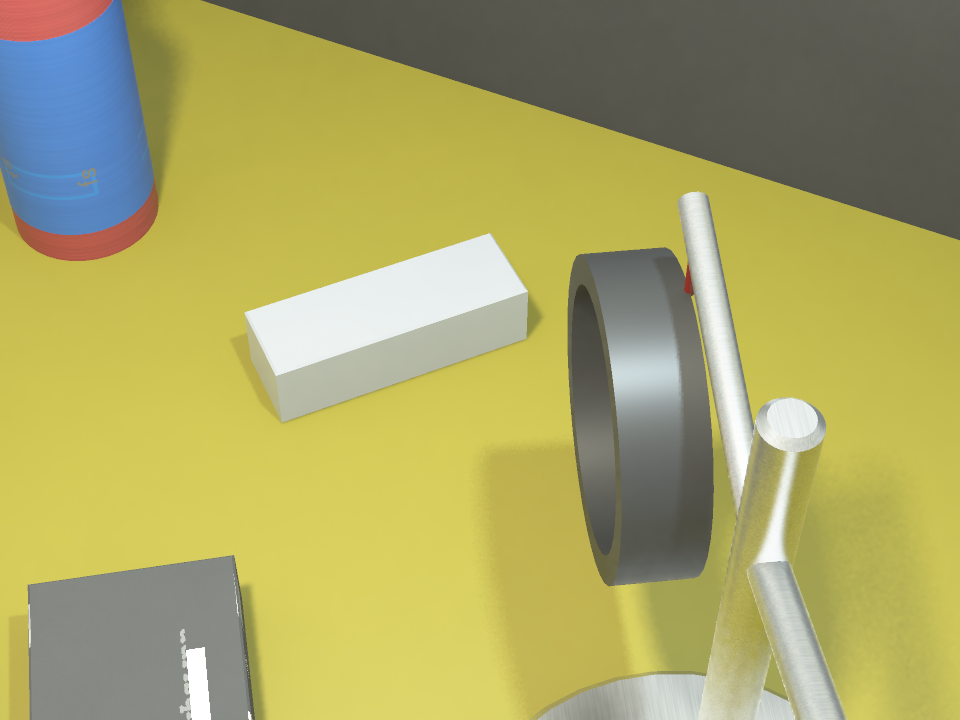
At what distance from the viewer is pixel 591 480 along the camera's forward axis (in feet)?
1.738

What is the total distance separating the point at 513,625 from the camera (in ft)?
1.977

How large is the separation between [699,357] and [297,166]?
0.332 metres

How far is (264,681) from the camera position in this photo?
0.588 meters

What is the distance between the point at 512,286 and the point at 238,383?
11.0cm

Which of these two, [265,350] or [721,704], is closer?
[721,704]

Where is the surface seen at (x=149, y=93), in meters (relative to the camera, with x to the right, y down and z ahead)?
(-0.144, -0.116, 0.778)

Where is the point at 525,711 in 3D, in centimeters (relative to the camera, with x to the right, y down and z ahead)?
(1.5, 11.5, 58.1)

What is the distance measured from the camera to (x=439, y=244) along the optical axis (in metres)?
0.719

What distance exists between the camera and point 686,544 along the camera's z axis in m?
0.467

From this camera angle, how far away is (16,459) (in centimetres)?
64.8

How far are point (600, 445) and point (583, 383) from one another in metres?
0.019

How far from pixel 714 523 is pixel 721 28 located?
201 millimetres

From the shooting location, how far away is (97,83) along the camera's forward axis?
65.3cm

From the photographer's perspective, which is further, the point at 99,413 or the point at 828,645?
the point at 99,413

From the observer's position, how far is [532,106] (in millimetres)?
773

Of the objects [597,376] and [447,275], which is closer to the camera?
[597,376]
